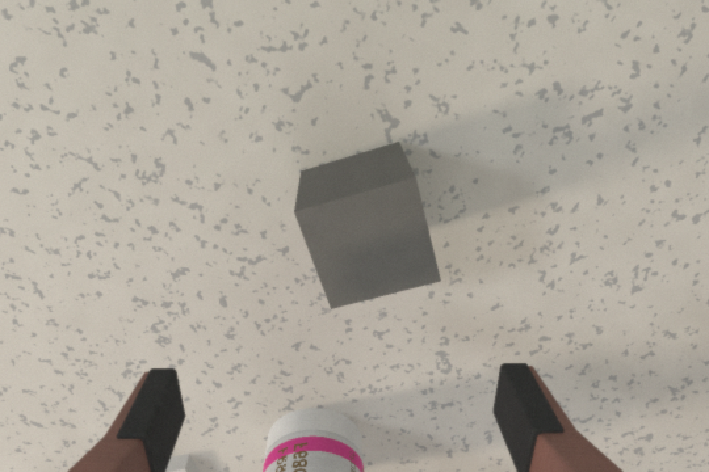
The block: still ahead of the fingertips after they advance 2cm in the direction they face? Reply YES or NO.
YES
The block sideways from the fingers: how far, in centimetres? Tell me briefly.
Looks like 1.0cm to the right.
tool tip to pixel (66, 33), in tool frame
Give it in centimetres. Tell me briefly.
Should be 10.3cm to the left, 10.2cm up and 8.0cm forward.
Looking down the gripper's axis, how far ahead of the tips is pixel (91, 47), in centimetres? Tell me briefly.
Approximately 8.0cm.
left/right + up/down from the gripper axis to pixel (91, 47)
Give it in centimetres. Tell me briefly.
9.5cm to the left and 9.7cm up.
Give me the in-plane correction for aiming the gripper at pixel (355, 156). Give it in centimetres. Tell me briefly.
I'd say 0.8cm to the right and 5.4cm up.
